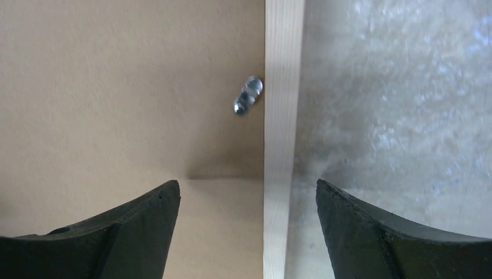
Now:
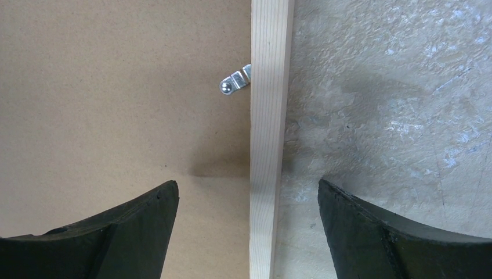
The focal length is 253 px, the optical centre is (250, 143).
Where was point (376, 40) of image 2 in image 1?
[372, 89]
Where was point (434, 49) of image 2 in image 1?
[423, 98]
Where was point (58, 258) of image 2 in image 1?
on the gripper
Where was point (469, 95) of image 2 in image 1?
[452, 136]
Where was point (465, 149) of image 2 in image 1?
[448, 180]
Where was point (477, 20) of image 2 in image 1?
[458, 76]
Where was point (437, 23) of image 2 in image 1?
[425, 76]
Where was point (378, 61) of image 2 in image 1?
[374, 106]
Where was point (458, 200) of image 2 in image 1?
[443, 224]
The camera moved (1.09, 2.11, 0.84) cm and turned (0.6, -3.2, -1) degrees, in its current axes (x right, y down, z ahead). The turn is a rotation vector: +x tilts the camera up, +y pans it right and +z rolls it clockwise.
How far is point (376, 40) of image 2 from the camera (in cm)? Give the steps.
Match in image 1: (372, 89)
Lens distortion: small
With the camera's turn undone = (372, 89) rotated by (-0.6, 3.2, 1) degrees = (391, 93)
Disparity in y = 93 - 40 = 53 px
Pixels from centre = 93 - 143 = -50 px
Depth = (focal length × move down - pixels from centre × move ahead) / disparity = (253 × 2.11 - (-50) × 0.84) / 53 = (533.83 - (-42)) / 53 = 575.83 / 53 = 10.9 cm
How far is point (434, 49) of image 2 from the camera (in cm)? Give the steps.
Match in image 1: (423, 98)
Lens distortion: small
With the camera's turn undone = (423, 98) rotated by (-0.6, 3.2, 1) degrees = (445, 102)
Disparity in y = 102 - 49 = 53 px
Pixels from centre = 102 - 143 = -41 px
Depth = (focal length × move down - pixels from centre × move ahead) / disparity = (253 × 2.11 - (-41) × 0.84) / 53 = (533.83 - (-34.44)) / 53 = 568.27 / 53 = 10.7 cm
